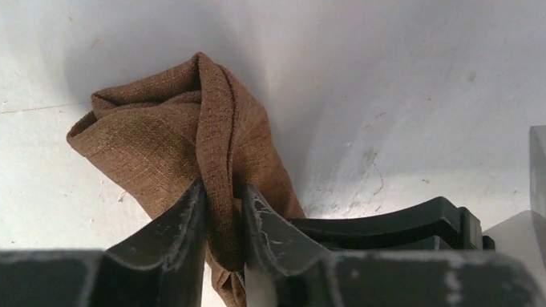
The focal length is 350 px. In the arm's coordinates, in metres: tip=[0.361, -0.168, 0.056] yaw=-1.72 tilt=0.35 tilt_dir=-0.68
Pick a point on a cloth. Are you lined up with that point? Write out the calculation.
Cloth: pixel (175, 128)
Where the gripper would land: (224, 189)
Offset right in the image ≈ -0.019 m
Offset up in the image ≈ 0.024 m
Image right, in the arm's axes = (cos(yaw), sin(yaw)) = (cos(-1.72), sin(-1.72)) = (-0.149, -0.989)
Image up, in the arm's axes = (-sin(yaw), cos(yaw)) = (0.989, -0.149)
Move = offset right × image right + offset up × image up = -0.019 × (-0.149, -0.989) + 0.024 × (0.989, -0.149) = (0.027, 0.015) m
New position = tip + move = (0.361, -0.168) + (0.027, 0.015) = (0.388, -0.153) m
Distance to move = √(0.027² + 0.015²) = 0.031 m
Lined up (within 0.02 m)? 0.031 ≥ 0.02, so no
